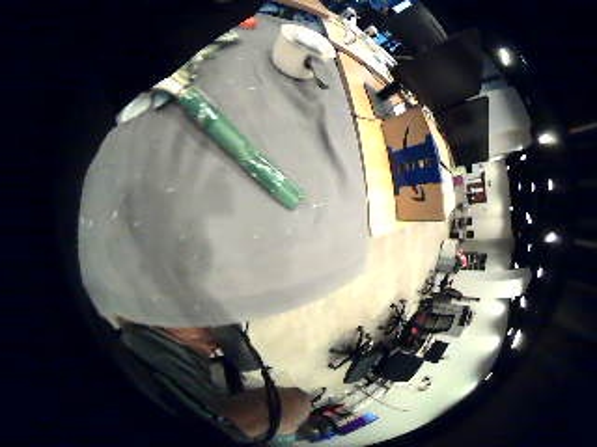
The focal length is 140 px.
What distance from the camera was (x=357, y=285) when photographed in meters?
1.029

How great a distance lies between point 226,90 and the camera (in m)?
0.168

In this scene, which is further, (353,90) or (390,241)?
(390,241)

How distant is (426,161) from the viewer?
279 mm

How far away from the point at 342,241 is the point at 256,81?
330 mm

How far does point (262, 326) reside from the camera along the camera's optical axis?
677mm

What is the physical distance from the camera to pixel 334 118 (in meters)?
0.274

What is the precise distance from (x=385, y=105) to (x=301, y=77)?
351mm

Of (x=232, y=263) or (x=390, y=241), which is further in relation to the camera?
(x=390, y=241)

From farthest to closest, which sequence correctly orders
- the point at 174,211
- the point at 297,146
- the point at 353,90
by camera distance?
the point at 353,90 → the point at 297,146 → the point at 174,211

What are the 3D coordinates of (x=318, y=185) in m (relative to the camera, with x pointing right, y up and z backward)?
(0.028, 0.031, -0.240)

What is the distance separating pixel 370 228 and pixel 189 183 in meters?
0.371

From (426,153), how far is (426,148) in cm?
1.4

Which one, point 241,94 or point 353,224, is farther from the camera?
point 353,224

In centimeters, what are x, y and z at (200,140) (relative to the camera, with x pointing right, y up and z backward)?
(-13.1, 8.3, -15.4)

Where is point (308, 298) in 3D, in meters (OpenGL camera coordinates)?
(0.013, -0.163, -0.217)

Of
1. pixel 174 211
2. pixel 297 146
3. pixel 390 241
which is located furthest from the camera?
pixel 390 241

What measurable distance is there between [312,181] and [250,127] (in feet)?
0.417

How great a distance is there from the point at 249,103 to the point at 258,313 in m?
0.321

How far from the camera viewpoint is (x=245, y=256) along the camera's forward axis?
6.91 inches

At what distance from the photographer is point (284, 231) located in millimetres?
205

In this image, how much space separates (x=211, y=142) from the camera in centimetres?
16.1

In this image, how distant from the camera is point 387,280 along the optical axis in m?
1.222
